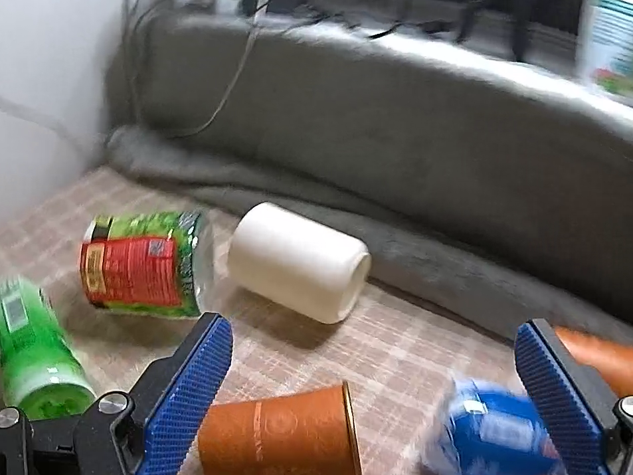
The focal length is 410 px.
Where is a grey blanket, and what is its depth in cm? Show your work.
Location: (414, 260)
Edge pixels: (433, 305), (459, 244)
Apparent size = sqrt((459 - 433)^2 + (305 - 244)^2) = 66 px
Physical size ≈ 5.8 cm
Depth = focal length * physical size / apparent size = 410 * 5.8 / 66 = 36.0 cm
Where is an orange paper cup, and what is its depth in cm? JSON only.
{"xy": [273, 446], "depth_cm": 17.6}
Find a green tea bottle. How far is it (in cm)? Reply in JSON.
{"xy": [44, 380], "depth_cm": 16.2}
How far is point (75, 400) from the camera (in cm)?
17.8
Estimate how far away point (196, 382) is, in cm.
8.7
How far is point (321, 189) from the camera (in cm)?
40.6
